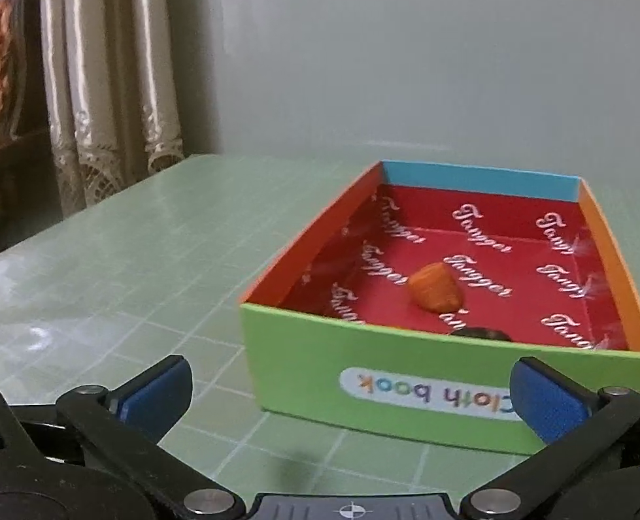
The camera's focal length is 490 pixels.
What is the direct line distance between the point at (x=180, y=83) and the point at (x=399, y=155)? [centimetres]
Answer:
36.9 cm
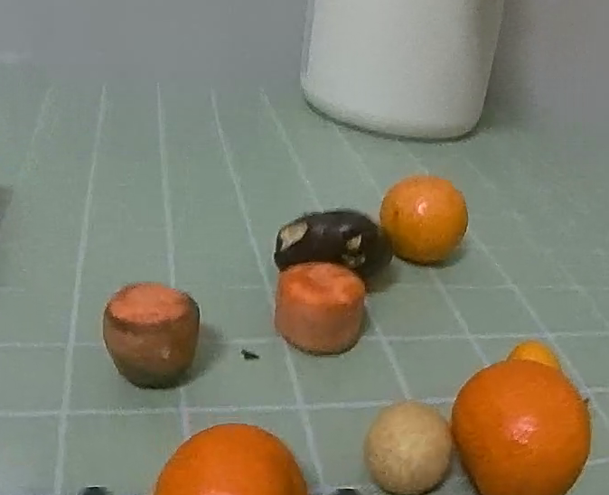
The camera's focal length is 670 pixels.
What is the direct line distance between the point at (x=297, y=119) and the point at (x=192, y=245)? [centimetres]
Answer:
17.6 cm
